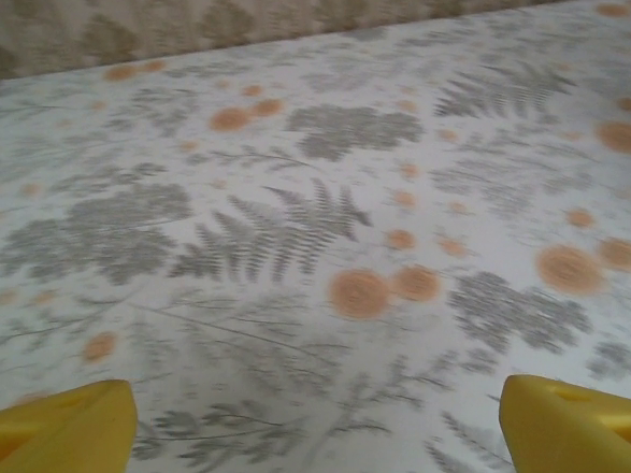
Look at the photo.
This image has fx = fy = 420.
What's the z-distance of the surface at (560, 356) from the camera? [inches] It's 9.9in away.
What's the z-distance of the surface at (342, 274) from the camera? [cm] I'd estimate 29.9cm.
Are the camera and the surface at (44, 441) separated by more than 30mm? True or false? true
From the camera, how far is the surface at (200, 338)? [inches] Roughly 10.7in.
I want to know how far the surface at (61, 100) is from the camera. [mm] 470mm, roughly.
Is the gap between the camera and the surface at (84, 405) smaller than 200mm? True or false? true
